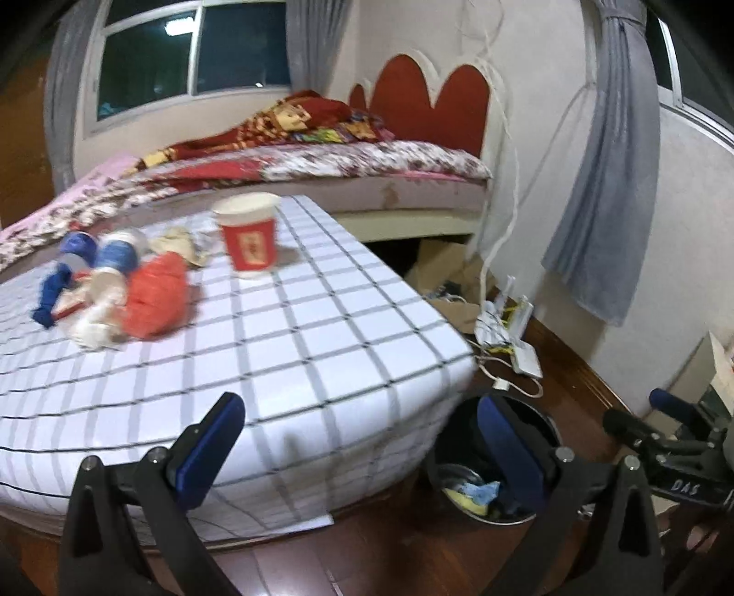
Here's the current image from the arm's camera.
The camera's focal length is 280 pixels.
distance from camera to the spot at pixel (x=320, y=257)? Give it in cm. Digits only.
33.1
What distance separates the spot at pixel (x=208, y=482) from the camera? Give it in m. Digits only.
0.070
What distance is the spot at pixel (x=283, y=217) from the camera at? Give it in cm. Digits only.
45.6
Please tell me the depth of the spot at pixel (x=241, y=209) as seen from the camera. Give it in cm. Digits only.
25.4
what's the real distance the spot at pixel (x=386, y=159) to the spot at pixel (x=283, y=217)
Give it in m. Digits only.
0.432
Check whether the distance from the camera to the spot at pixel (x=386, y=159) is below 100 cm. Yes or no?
Yes.
